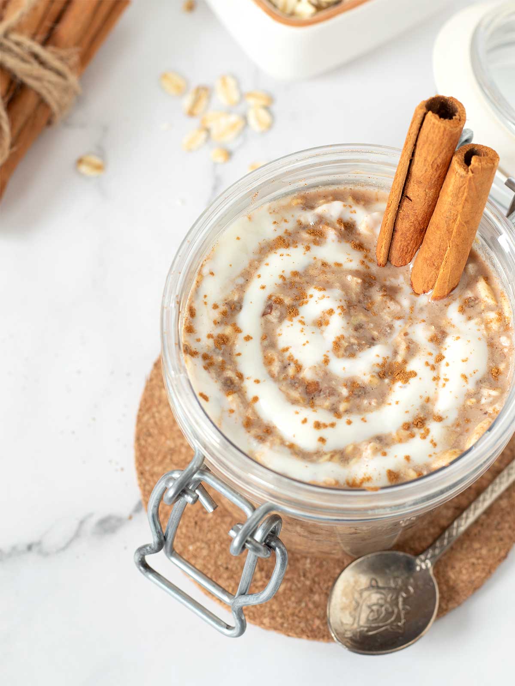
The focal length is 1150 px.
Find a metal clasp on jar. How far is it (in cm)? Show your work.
Pixel: (241, 536)
Opposite edges: (165, 474), (256, 604)
Apparent size = sqrt((256 - 165)^2 + (604 - 474)^2) = 159 px
Actual size ≈ 4.2 cm
Distance from the camera = focal length * actual size / apparent size = 1150 * 4.2 / 159 = 30.4 cm
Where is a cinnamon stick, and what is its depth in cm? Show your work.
Pixel: (419, 178)
Opposite edges: (384, 266), (447, 98)
Apparent size = sqrt((447 - 384)^2 + (266 - 98)^2) = 179 px
Actual size ≈ 4.9 cm
Distance from the camera = focal length * actual size / apparent size = 1150 * 4.9 / 179 = 31.5 cm
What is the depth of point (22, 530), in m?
0.39
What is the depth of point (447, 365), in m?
0.32
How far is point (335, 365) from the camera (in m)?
0.32
